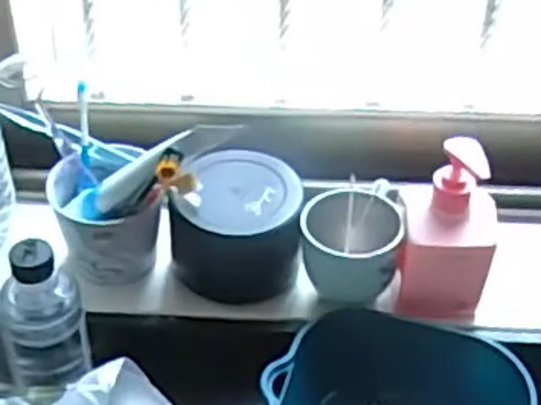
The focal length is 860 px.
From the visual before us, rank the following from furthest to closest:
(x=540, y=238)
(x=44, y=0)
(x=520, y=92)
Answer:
(x=540, y=238) > (x=520, y=92) > (x=44, y=0)

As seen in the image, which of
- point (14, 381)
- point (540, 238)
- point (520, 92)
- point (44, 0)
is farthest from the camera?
point (540, 238)

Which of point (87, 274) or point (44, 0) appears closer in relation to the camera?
point (87, 274)

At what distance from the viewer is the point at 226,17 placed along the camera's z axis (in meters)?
0.899

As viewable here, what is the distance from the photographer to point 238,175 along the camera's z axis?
71.6 cm

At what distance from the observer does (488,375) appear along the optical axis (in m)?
0.652

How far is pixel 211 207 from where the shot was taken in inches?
26.74

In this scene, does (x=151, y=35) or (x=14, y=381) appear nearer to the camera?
(x=14, y=381)

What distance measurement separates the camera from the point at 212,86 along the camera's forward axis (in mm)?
953

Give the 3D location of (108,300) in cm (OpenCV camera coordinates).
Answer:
(-13.2, 8.0, 70.0)

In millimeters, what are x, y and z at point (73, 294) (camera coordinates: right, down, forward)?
(-145, 68, 631)

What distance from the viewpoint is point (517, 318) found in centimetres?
106.1

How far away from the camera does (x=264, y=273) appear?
0.706 metres

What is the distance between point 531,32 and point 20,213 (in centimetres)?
53.8

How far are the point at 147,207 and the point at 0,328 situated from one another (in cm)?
15.4

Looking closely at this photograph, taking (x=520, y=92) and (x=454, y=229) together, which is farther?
(x=520, y=92)

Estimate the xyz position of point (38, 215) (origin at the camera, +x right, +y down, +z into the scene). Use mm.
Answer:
(-211, 12, 776)

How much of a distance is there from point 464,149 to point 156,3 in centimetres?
40.1

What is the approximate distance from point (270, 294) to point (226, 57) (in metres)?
0.323

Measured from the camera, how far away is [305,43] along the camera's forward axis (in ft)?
3.005

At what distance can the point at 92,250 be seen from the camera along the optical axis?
27.17 inches

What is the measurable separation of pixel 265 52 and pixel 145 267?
31.2 centimetres

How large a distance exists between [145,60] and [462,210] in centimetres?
42.2
